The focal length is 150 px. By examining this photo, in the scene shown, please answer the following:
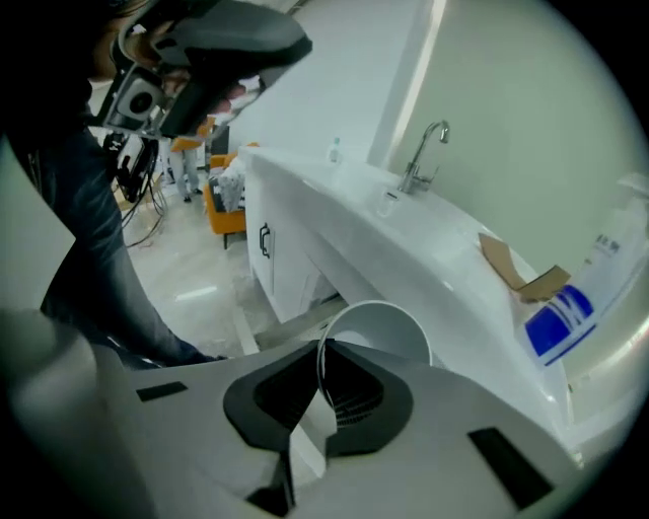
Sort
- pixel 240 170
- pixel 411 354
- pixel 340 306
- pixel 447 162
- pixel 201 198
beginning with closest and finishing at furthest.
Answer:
1. pixel 411 354
2. pixel 340 306
3. pixel 447 162
4. pixel 240 170
5. pixel 201 198

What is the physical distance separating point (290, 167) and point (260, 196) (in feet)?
1.085

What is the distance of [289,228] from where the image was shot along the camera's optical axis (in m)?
0.352

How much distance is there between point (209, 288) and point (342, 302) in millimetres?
1083

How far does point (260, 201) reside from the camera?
50.4 cm

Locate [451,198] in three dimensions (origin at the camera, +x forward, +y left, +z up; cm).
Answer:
(51.7, -55.1, 27.5)

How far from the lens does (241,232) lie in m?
1.411

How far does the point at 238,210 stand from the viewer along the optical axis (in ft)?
3.348

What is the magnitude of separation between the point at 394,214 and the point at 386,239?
0.407 m

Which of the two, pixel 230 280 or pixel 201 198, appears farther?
pixel 201 198

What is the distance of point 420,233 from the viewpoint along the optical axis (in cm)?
41.6

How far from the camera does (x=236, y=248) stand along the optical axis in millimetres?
1260

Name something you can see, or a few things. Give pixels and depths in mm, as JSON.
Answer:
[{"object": "dark handle", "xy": [265, 240], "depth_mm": 545}, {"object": "cup", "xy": [384, 329], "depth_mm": 123}]

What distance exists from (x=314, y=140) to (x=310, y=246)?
922 millimetres

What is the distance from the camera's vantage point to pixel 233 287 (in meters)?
1.009

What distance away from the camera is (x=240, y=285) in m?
1.033

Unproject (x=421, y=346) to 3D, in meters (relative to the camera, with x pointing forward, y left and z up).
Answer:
(0.104, -0.081, -0.070)

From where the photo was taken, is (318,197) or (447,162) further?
(447,162)
